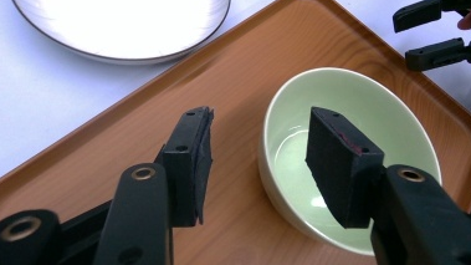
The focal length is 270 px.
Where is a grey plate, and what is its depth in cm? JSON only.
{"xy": [129, 14], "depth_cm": 25.0}
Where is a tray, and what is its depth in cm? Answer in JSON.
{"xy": [303, 35], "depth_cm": 29.3}
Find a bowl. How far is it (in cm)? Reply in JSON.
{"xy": [334, 88], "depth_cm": 20.5}
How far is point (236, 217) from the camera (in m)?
0.20
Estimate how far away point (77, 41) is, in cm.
22.0
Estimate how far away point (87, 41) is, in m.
0.23
